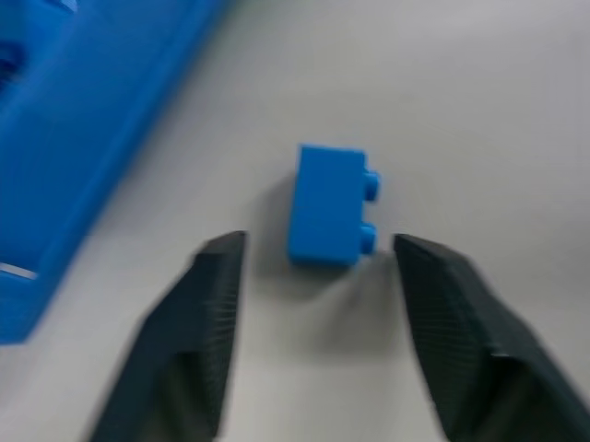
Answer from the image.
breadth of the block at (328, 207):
0.019 m.
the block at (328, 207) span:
0.033 m.
